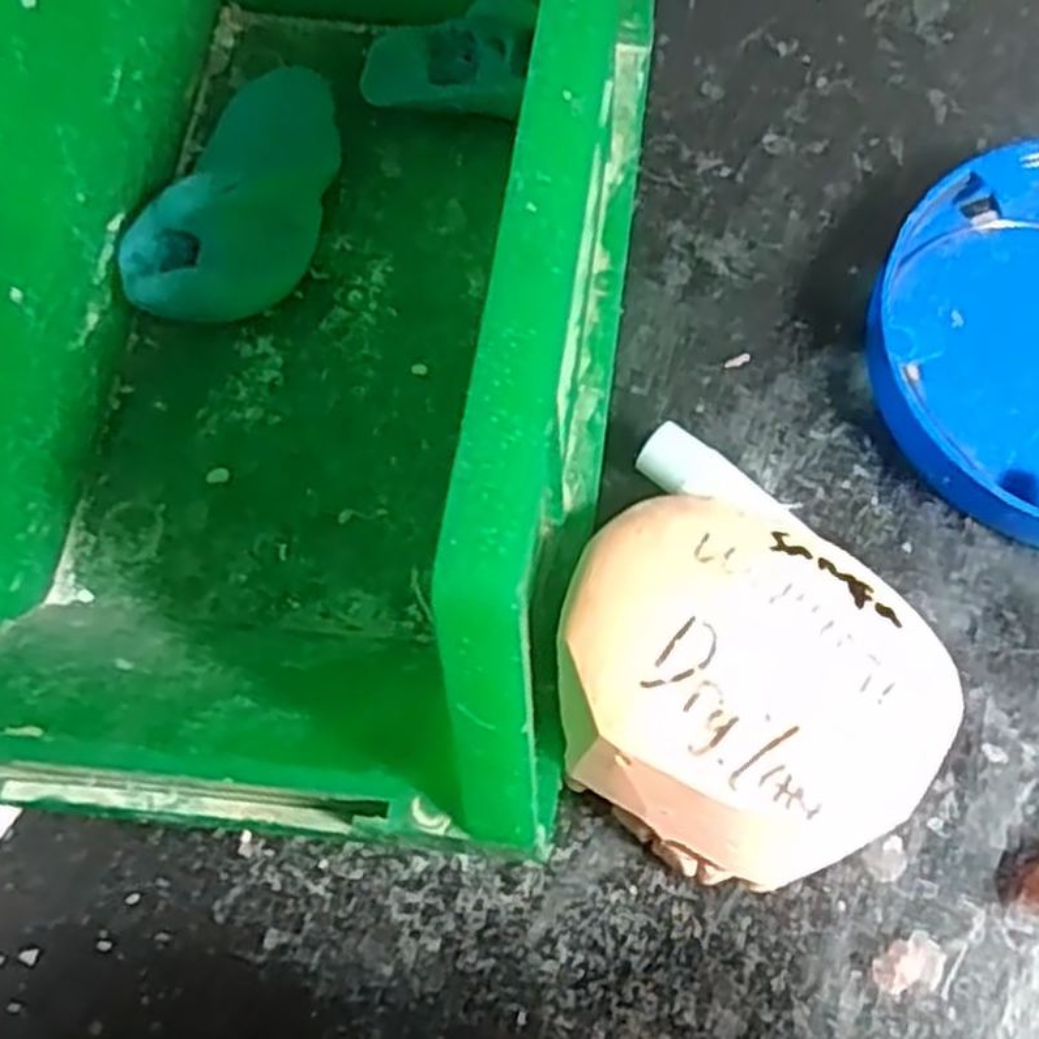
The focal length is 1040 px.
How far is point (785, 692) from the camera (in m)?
0.153
